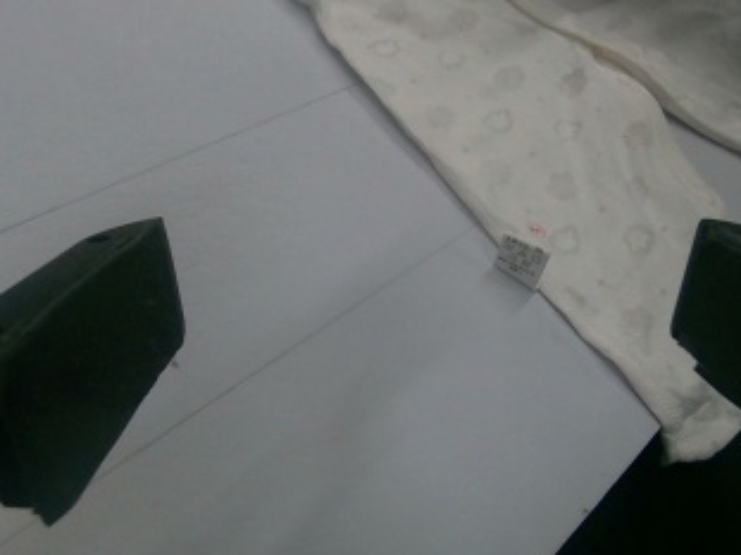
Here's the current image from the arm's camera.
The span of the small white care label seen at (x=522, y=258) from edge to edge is 1.8 cm.
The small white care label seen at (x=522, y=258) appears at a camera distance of 20.2 cm.
